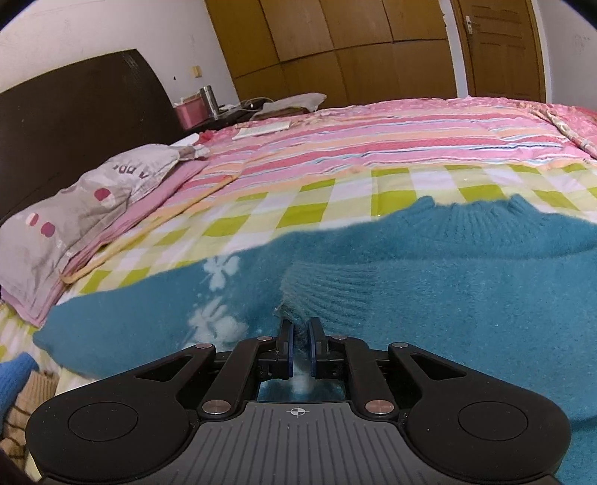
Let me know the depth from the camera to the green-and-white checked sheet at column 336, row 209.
Around 328 mm.

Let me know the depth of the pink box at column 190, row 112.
Around 1219 mm.

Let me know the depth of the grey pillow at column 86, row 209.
Around 455 mm.

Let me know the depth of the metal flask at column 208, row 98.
Around 1218 mm.

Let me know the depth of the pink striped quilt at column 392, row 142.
Around 494 mm.

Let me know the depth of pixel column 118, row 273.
Around 364 mm.

